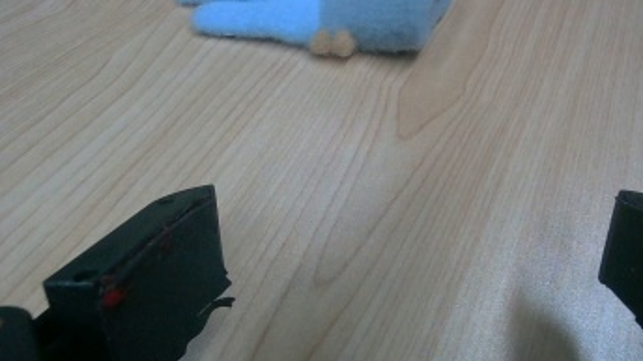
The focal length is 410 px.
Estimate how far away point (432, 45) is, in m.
0.172
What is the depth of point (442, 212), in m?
0.126
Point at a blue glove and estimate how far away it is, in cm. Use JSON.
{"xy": [339, 10], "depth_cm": 16.5}
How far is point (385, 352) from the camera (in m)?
0.103
